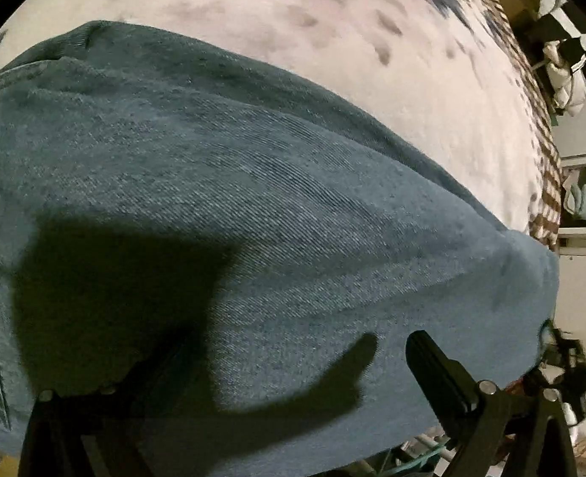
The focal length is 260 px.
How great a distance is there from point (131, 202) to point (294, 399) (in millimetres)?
113

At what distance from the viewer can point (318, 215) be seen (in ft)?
0.32

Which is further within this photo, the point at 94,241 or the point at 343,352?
the point at 343,352

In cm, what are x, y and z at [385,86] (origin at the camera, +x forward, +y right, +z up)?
(11.8, 5.0, 8.4)

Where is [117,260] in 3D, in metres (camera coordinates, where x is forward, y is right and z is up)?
(0.079, -0.064, -0.007)

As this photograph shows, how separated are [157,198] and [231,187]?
2.7cm

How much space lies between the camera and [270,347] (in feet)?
0.34

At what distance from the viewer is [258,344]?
0.335 ft

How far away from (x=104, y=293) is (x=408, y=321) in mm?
144

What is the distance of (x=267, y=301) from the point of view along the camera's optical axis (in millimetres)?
100

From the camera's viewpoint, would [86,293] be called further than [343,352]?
No

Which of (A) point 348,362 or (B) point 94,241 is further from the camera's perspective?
(A) point 348,362

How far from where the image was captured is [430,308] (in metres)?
0.13

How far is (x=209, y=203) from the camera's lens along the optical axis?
0.286ft

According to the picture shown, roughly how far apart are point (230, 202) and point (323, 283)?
0.05 meters

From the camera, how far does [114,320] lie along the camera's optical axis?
7.9 cm

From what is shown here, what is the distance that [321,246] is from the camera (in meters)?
0.10
